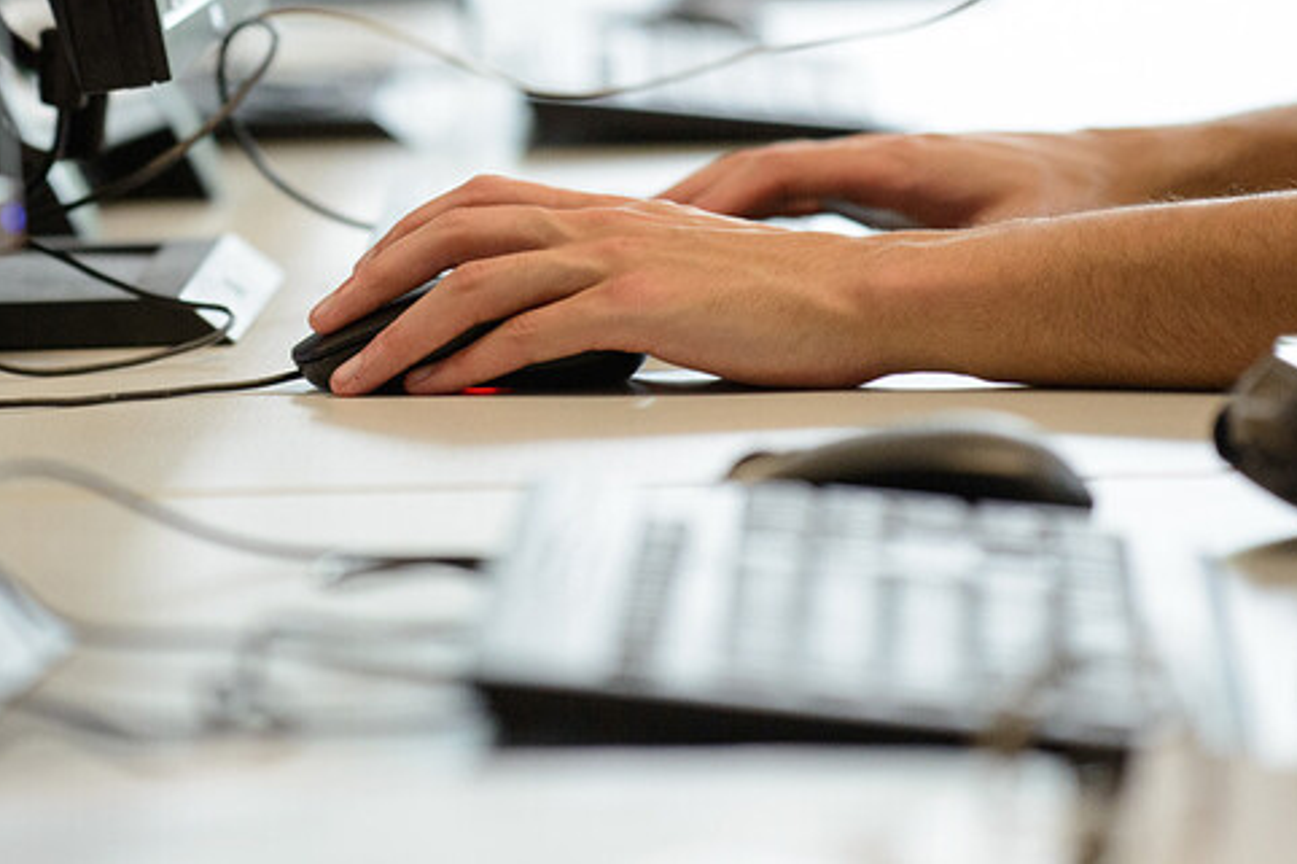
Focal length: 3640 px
the computer mouse near 932,464 distance to camera	1.12 m
range to the keyboard near 813,623	0.99 m
farther one between the point at 1118,378 and the point at 988,469	The point at 1118,378
the point at 1061,362 distance from lens	1.32 m
